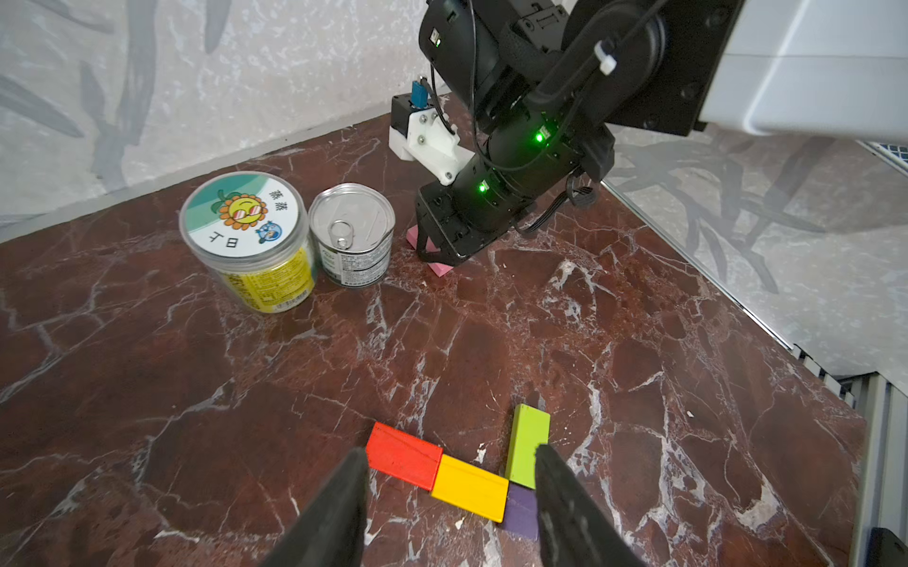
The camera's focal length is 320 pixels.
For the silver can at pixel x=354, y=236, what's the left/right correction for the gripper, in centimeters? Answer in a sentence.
For the fingers to line up with the silver can at pixel x=354, y=236, the hand should shift 8.6 centimeters to the left.
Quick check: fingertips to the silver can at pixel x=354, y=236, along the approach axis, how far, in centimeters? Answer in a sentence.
In the gripper's forward direction, the gap from the tips to the silver can at pixel x=354, y=236 measures 20.9 centimeters.
